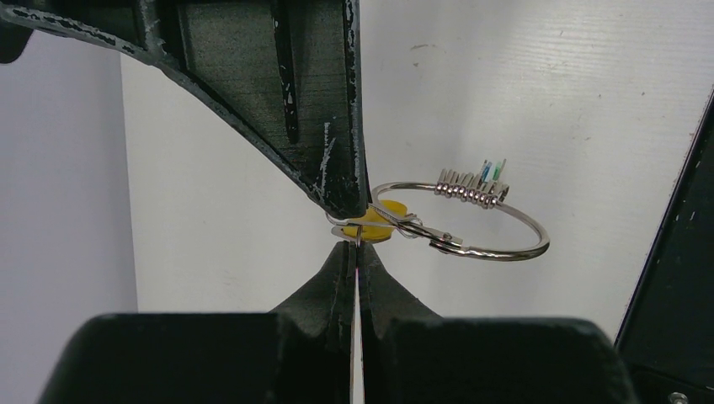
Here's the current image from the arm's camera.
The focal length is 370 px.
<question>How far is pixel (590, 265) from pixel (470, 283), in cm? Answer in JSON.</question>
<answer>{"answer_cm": 11.3}</answer>
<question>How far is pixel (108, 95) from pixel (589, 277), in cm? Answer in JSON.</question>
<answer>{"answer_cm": 68.8}</answer>
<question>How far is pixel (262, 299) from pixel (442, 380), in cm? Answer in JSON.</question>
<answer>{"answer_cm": 54.1}</answer>
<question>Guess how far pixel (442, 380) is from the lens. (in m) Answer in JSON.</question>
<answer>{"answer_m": 0.030}</answer>
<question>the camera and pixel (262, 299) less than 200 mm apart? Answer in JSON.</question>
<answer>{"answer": false}</answer>
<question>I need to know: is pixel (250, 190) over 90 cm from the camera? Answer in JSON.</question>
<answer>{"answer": false}</answer>
